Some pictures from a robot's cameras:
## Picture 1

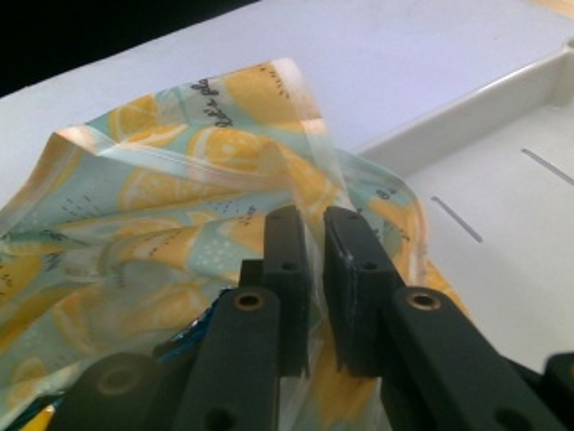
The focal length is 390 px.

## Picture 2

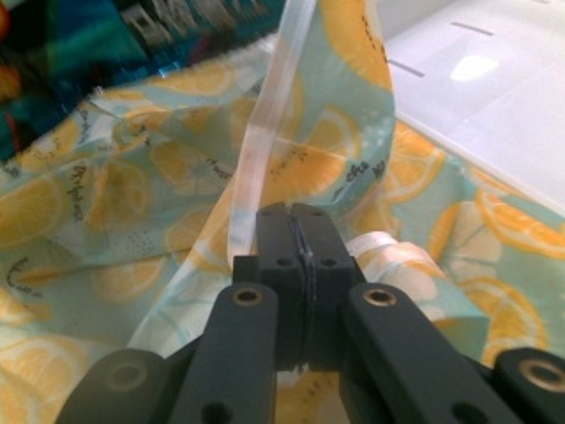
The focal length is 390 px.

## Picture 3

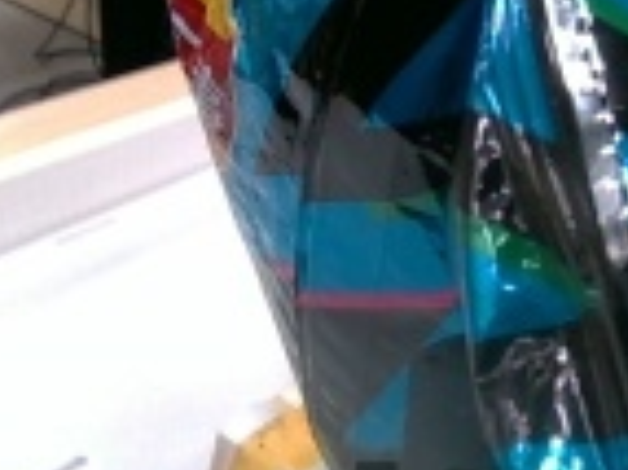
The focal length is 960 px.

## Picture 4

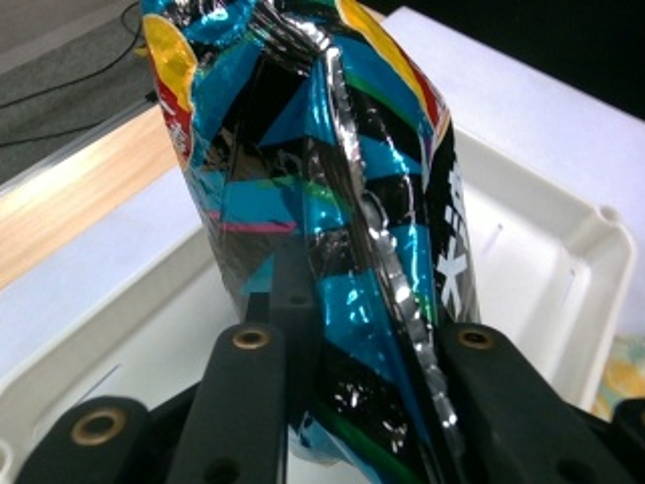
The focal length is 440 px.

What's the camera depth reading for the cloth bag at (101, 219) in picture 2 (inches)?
The scene depth at the cloth bag at (101, 219) in picture 2 is 8.1 inches.
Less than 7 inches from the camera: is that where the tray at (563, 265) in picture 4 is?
no
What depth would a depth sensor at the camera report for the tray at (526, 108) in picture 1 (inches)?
The scene depth at the tray at (526, 108) in picture 1 is 9.3 inches.
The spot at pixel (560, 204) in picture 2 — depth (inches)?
Judging by eye, the spot at pixel (560, 204) in picture 2 is 7.2 inches from the camera.
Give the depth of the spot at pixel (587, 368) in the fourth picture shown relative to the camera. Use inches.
Along the camera's viewing axis, the spot at pixel (587, 368) in the fourth picture shown is 8.9 inches out.
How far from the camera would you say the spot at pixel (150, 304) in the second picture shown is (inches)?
Judging by eye, the spot at pixel (150, 304) in the second picture shown is 7.4 inches from the camera.
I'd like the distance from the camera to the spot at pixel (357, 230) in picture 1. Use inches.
The distance from the camera to the spot at pixel (357, 230) in picture 1 comes out to 3.6 inches.
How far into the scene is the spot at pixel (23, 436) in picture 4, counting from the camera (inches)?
The spot at pixel (23, 436) in picture 4 lies at roughly 7.2 inches from the camera.
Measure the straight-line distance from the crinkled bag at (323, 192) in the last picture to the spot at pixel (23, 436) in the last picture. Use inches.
Measured point to point, the crinkled bag at (323, 192) in the last picture and the spot at pixel (23, 436) in the last picture are 7.4 inches apart.
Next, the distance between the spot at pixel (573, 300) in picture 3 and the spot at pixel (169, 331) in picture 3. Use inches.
Going straight from the spot at pixel (573, 300) in picture 3 to the spot at pixel (169, 331) in picture 3 covers 14.2 inches.
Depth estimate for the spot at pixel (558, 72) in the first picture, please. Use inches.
The scene depth at the spot at pixel (558, 72) in the first picture is 8.9 inches.
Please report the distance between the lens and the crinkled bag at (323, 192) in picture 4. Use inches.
In camera coordinates, the crinkled bag at (323, 192) in picture 4 has a depth of 3.4 inches.
